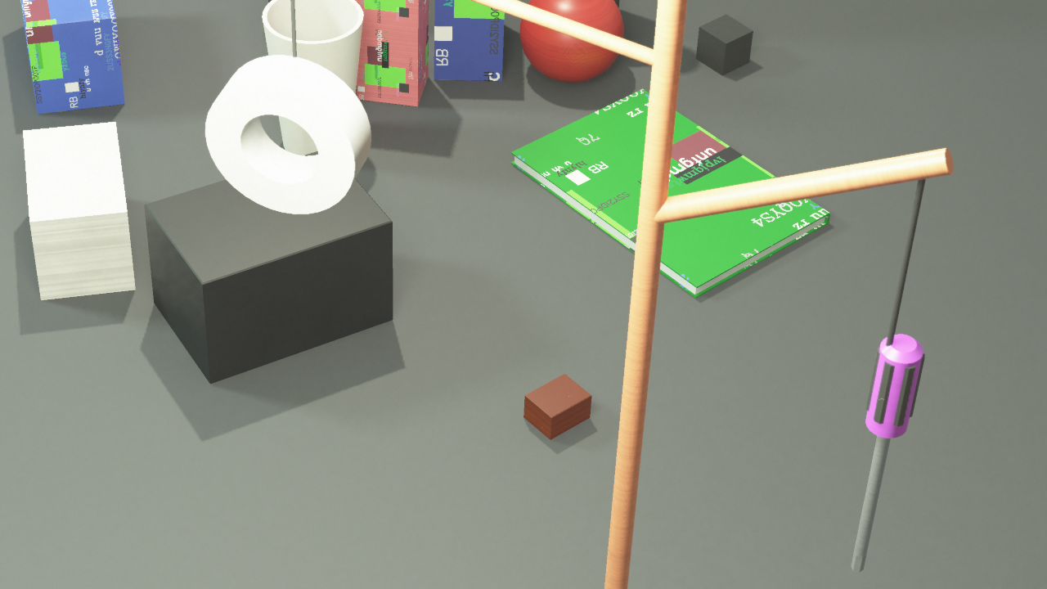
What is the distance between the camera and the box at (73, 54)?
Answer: 1.45 m
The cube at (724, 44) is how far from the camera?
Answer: 1.53 m
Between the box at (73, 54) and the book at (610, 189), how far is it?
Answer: 0.38 m
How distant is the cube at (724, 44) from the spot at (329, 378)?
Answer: 0.43 m
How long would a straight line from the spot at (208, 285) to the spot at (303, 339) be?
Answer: 0.09 m
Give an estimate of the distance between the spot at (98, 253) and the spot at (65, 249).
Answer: 0.02 m
